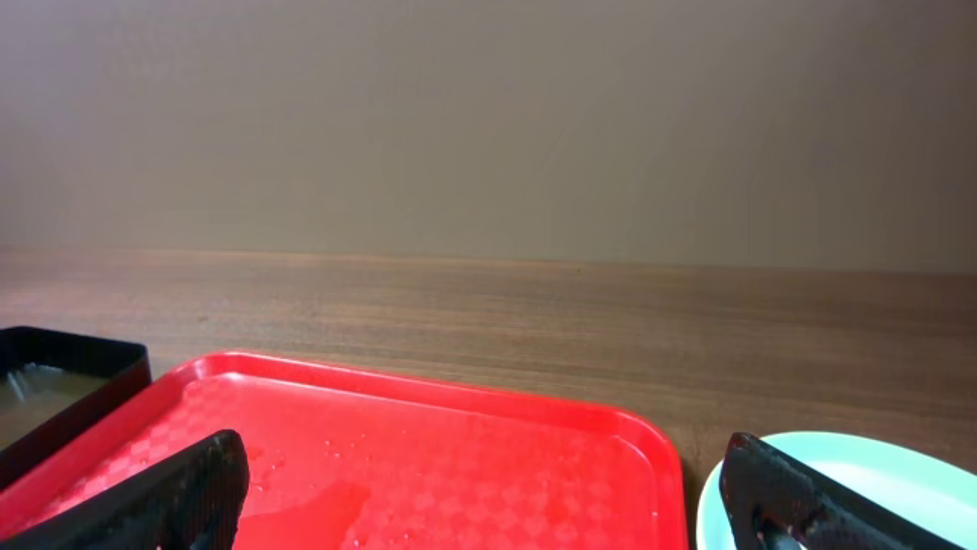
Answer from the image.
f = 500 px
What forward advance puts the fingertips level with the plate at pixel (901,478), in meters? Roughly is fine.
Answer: about 0.14 m
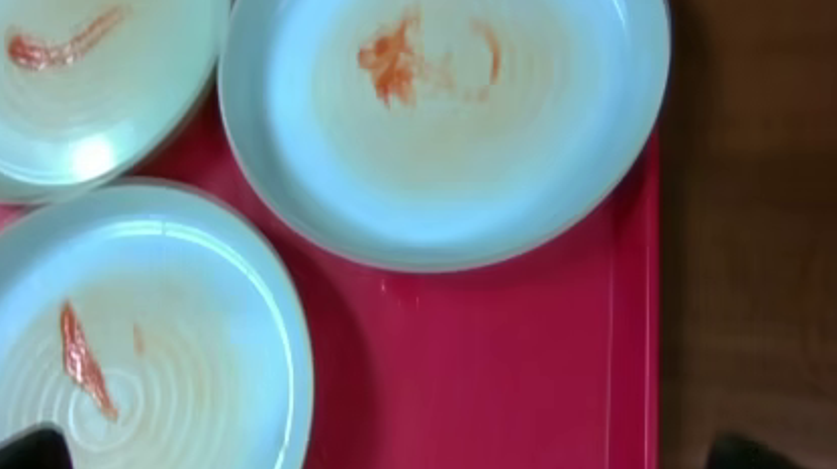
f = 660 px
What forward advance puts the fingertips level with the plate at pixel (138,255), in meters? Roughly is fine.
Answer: about 0.18 m
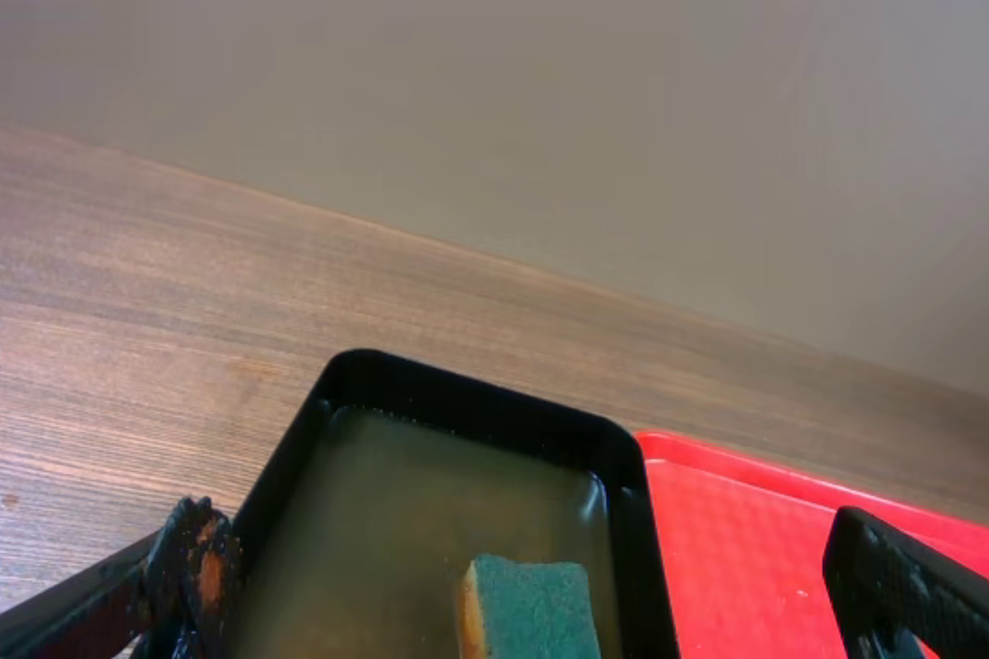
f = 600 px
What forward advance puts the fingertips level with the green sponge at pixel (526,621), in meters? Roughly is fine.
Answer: about 0.10 m
